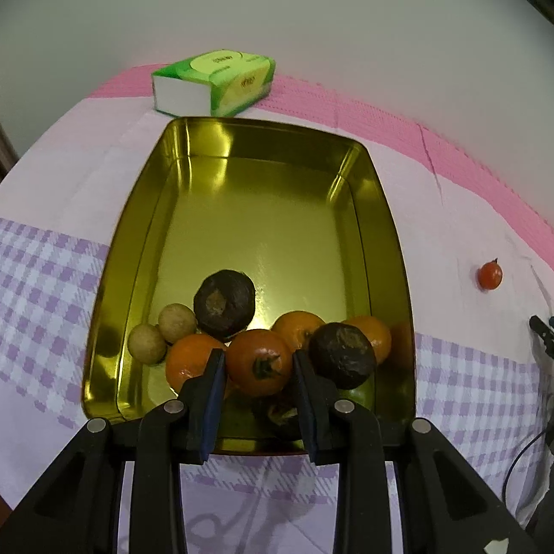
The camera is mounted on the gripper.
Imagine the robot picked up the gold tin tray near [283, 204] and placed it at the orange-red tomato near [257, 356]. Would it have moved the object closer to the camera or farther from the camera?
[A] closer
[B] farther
A
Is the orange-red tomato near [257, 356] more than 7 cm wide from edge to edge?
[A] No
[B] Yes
A
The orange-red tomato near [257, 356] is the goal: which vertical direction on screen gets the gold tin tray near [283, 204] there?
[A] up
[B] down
B
